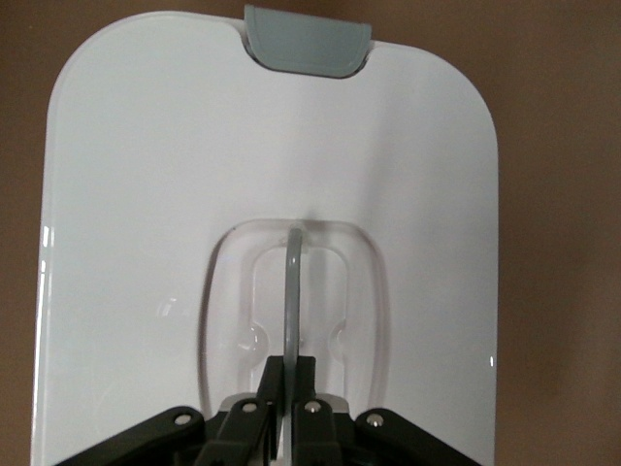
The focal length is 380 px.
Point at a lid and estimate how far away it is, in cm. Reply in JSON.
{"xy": [146, 194], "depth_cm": 18.6}
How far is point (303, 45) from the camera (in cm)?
19.9
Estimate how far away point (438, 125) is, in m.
0.214
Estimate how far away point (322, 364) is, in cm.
21.0
